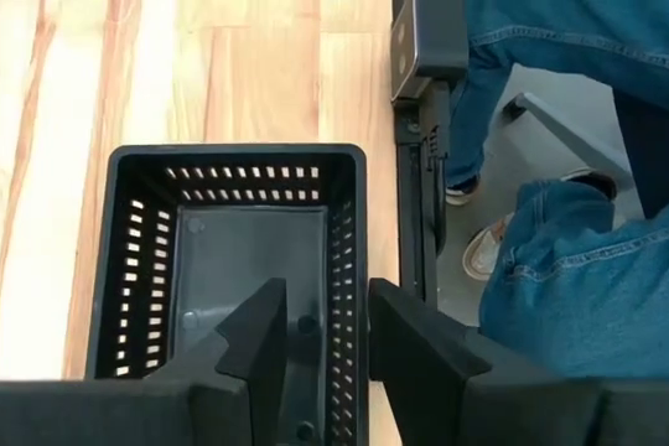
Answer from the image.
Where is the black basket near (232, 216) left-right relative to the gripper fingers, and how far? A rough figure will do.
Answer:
Left: 5 centimeters
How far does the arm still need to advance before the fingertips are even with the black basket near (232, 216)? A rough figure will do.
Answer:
12 centimeters
